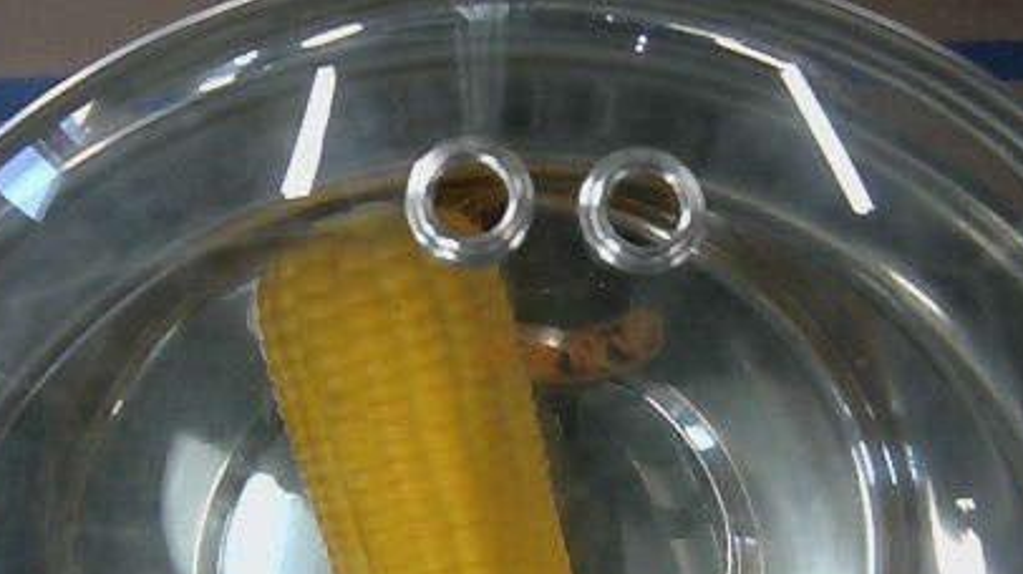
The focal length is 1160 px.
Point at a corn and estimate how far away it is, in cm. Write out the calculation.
Pixel: (411, 464)
Endpoints: (297, 468), (536, 404)
Size in the image = √((536 − 297)² + (468 − 404)²) = 247 px
Real size ≈ 4.9 cm
Distance = focal length × real size / size in the image = 1160 × 4.9 / 247 = 23.0 cm
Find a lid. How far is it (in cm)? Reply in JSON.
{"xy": [900, 464], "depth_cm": 23.8}
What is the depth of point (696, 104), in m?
0.175
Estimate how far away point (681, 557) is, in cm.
28.1
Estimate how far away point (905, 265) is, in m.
0.184
